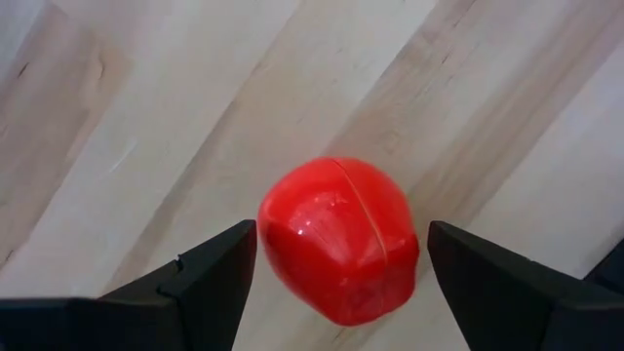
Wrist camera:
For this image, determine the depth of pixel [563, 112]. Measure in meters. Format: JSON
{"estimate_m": 0.150}
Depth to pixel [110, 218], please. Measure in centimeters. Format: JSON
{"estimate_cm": 15.3}
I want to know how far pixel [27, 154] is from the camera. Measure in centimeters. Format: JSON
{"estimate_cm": 14.6}
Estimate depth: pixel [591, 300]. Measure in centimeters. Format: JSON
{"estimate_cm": 5.7}
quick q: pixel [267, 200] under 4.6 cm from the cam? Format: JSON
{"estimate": false}
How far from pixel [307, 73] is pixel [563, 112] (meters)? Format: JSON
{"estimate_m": 0.124}
